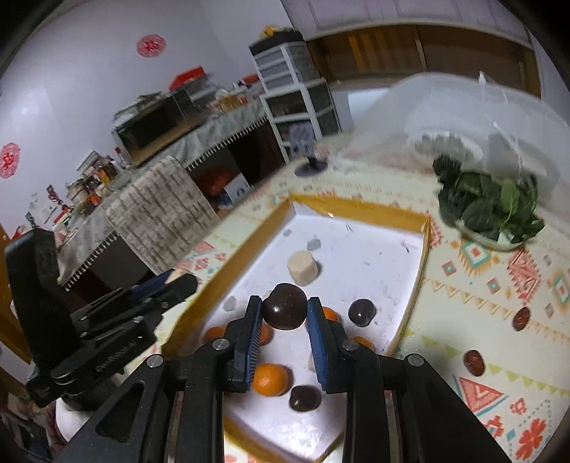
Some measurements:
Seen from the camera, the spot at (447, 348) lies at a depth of 157 millimetres.
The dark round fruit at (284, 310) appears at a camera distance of 114 millimetres.
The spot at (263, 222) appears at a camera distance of 333 millimetres.
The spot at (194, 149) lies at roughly 1130 millimetres from the camera.
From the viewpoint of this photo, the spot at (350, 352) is 73 millimetres away.
